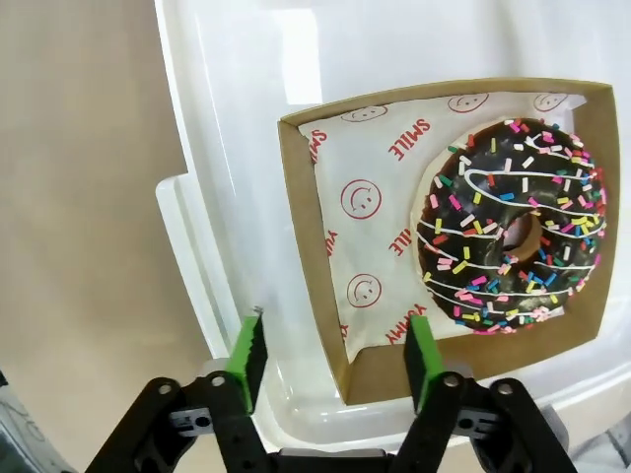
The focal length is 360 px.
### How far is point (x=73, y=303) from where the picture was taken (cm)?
18.5 centimeters

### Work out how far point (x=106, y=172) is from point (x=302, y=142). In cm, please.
10.3 centimeters

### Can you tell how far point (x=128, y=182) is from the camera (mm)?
159 millimeters

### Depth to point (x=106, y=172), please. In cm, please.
15.7 centimeters

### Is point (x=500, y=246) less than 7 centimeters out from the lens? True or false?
false

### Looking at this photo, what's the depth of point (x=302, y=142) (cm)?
13.7 centimeters

